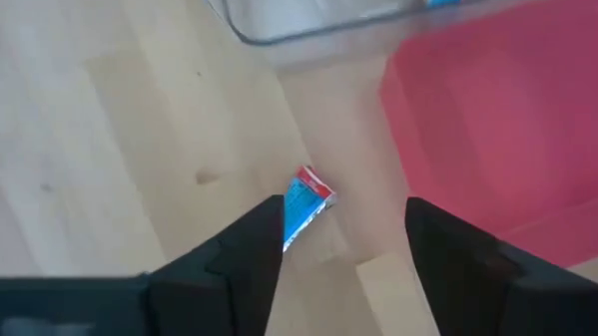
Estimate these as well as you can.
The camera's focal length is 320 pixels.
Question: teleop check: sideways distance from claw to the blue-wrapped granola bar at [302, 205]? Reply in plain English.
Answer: 2.3 cm to the left or so.

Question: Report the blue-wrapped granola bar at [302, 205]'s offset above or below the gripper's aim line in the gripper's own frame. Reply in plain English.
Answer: Move 6.9 cm down.

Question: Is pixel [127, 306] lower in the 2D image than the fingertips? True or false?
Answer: True.

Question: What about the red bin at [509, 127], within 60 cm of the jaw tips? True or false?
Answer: true

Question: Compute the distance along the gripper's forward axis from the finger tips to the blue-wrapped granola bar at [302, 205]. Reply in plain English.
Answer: 12.4 cm ahead.

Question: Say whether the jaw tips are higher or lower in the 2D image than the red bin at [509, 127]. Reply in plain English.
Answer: In the 2D image, the jaw tips appear lower than the red bin at [509, 127].

